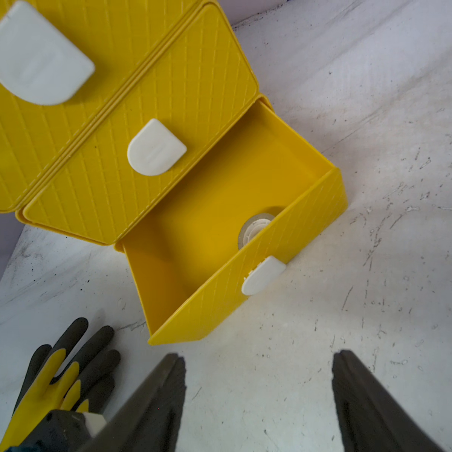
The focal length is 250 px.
Distance from the fingertips to the glove at (80, 390): 26 centimeters.
In the tool frame, the bottom drawer at (261, 173) is offset from the fingertips by 0 centimeters right, 1 centimeter up and 20 centimeters forward.
